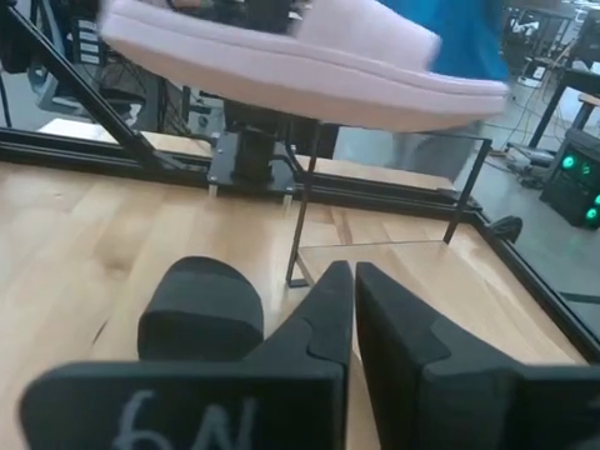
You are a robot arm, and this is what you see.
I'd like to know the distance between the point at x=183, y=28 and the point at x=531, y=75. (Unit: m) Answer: Roughly 4.656 meters in a straight line.
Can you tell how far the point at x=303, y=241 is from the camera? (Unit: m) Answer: The depth is 0.516 meters.
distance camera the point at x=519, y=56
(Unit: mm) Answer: Somewhere near 4087 millimeters.
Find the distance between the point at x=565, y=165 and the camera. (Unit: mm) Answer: Around 2994 millimeters.
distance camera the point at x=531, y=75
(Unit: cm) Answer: Approximately 394.7 centimeters.
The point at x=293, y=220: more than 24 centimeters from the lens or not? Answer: Yes.
